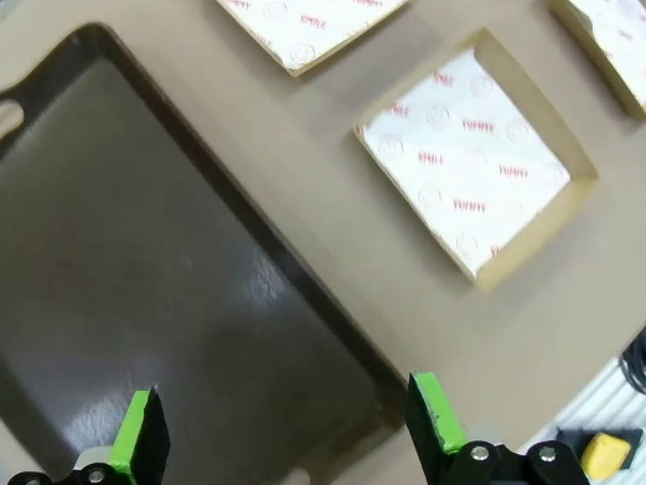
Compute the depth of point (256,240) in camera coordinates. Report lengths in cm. 31.1 cm
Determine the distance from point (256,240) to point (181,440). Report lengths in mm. 169 mm
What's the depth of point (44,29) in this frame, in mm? 310 mm
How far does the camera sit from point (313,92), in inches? 12.5 in
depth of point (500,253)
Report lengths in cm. 32.0 cm
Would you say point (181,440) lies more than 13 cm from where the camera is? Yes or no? yes
